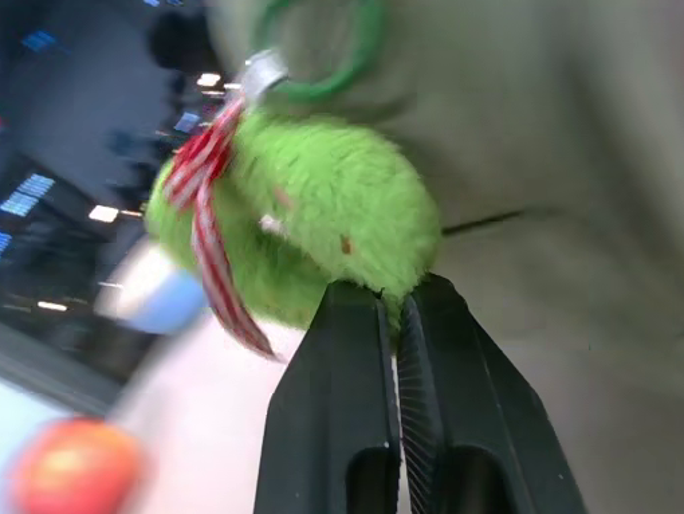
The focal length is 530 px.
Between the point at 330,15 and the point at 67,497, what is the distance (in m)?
0.39

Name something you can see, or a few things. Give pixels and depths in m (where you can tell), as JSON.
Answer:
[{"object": "red-and-white striped ribbon", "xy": [209, 208], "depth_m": 0.115}, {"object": "green ring", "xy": [319, 12]}]

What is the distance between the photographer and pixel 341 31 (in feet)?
0.31

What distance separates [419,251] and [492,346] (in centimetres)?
1.9

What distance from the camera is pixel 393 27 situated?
9.0 cm

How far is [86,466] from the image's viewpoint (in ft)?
1.21

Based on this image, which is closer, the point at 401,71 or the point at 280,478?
the point at 280,478

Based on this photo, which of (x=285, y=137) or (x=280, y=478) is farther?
(x=285, y=137)

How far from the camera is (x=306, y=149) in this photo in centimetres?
9.6

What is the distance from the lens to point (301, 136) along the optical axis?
100mm

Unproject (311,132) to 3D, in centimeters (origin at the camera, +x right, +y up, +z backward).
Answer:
(-0.6, 2.3, -9.9)

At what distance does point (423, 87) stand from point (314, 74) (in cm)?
2.2

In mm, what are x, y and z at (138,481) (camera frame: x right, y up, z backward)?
(-149, -164, -386)

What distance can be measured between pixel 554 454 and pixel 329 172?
0.176ft

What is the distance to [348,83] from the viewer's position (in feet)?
0.33

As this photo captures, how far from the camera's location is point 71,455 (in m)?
0.37

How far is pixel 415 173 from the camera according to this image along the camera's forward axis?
0.293 feet

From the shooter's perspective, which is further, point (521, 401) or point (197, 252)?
point (197, 252)
